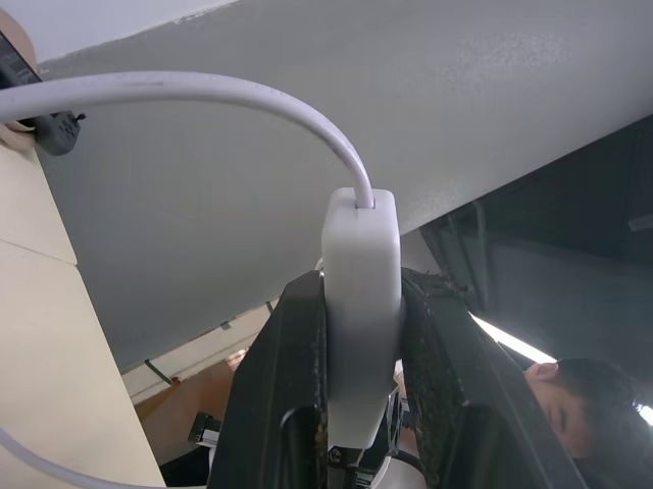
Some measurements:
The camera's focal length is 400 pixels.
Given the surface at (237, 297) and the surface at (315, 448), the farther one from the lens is the surface at (237, 297).
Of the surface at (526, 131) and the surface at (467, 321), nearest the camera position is the surface at (467, 321).
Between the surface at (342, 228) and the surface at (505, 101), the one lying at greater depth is the surface at (505, 101).
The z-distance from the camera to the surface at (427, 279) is 0.087 meters.
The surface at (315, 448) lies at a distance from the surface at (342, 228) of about 0.038 meters.
